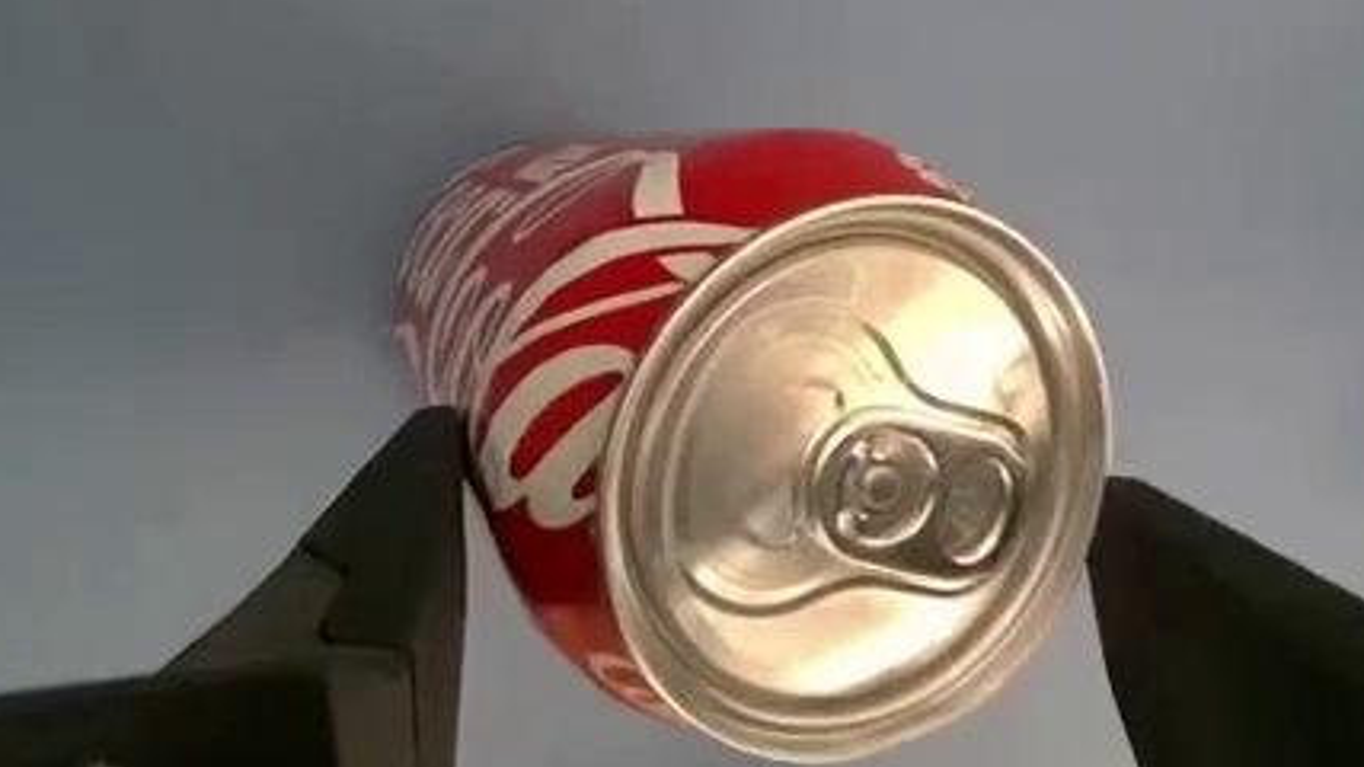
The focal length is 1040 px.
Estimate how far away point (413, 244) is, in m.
0.180
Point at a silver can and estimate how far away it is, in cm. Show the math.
Position in the image: (857, 468)
Edge pixels: (852, 202), (852, 755)
Size in the image = 755 - 202 = 553 px
True size ≈ 5.0 cm
Distance from the camera = focal length · true size / size in the image = 1040 · 5.0 / 553 = 9.4 cm
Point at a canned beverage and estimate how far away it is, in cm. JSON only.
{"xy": [758, 349], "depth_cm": 9.0}
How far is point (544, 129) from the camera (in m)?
0.194
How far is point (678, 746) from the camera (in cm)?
23.4
